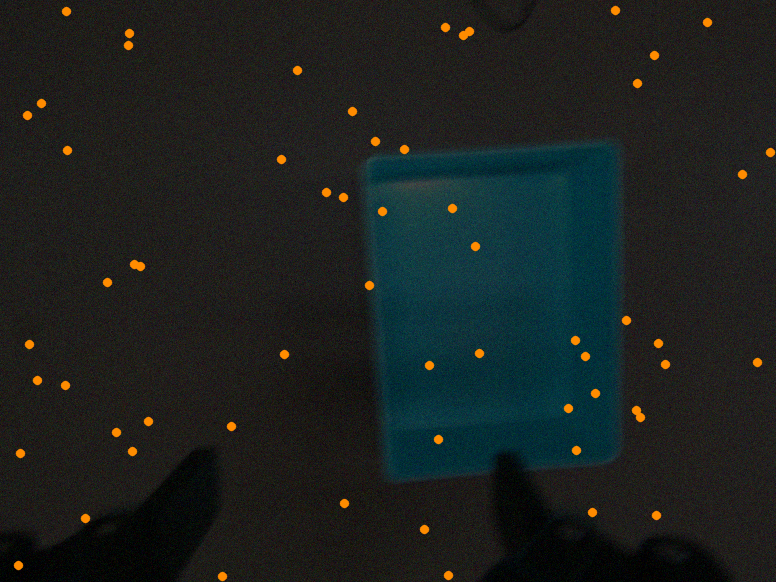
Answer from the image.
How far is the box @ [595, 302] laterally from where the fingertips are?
Right 230 millimeters.
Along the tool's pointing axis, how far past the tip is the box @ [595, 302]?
332 millimeters.
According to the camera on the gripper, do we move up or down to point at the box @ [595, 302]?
Up.
